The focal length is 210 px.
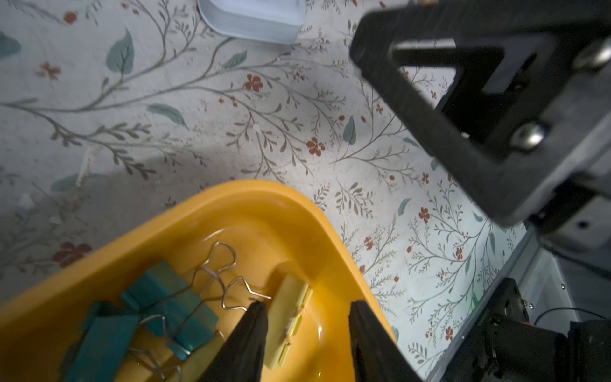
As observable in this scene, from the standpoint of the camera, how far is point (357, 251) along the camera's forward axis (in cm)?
20.8

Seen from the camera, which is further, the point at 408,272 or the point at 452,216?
the point at 452,216

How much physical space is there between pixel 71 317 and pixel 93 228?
43mm

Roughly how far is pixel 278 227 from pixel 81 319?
114 millimetres

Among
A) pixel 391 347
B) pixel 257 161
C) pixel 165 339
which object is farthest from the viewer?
pixel 257 161

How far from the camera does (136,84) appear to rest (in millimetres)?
146

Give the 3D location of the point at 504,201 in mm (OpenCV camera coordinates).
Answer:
(62, 3, 67)

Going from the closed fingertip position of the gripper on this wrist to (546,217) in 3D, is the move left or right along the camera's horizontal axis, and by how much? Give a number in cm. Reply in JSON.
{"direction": "right", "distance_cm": 8.5}

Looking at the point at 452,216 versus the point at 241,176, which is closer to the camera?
the point at 241,176

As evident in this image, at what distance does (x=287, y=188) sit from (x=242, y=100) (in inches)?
4.20

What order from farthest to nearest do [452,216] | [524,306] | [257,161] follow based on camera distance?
[524,306] → [452,216] → [257,161]

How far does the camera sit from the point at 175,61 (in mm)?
160

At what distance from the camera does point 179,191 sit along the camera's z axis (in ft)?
0.482

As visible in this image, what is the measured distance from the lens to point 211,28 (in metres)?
0.174

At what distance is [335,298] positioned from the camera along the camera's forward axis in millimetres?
151

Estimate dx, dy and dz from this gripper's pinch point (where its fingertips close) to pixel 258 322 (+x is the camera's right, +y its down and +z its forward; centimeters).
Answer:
(-1.8, -0.3, -1.3)

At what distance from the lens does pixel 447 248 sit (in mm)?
274

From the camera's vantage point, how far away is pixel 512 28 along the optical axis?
6.0 cm

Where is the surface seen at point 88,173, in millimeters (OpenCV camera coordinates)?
(-128, -10, 127)

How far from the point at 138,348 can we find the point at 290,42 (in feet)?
0.807

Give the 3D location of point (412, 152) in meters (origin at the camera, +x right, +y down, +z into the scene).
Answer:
(0.139, -0.046, 0.276)

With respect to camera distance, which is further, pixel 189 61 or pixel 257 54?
pixel 257 54

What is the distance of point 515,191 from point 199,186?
0.543 feet

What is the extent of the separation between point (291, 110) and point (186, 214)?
0.142 meters

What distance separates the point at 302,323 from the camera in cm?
16.7

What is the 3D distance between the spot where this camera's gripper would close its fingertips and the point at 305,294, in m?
0.070

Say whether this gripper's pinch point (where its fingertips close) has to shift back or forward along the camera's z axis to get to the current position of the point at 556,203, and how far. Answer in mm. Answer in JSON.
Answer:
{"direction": "back", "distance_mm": 21}
